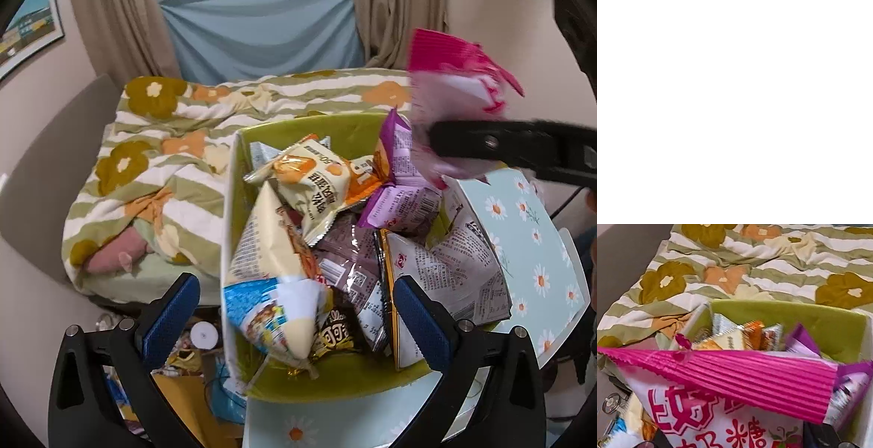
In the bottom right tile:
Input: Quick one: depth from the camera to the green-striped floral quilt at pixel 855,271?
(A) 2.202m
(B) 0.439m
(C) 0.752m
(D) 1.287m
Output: (C) 0.752m
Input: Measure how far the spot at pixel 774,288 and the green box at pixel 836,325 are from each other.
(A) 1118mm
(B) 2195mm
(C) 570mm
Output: (C) 570mm
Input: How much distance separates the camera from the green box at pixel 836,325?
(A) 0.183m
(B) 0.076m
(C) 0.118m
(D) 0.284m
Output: (D) 0.284m
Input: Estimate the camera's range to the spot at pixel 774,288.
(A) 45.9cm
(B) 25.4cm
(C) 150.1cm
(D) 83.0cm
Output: (D) 83.0cm
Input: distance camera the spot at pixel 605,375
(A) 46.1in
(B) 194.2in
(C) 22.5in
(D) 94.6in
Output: (A) 46.1in
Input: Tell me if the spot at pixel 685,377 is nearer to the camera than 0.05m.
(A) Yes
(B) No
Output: (B) No
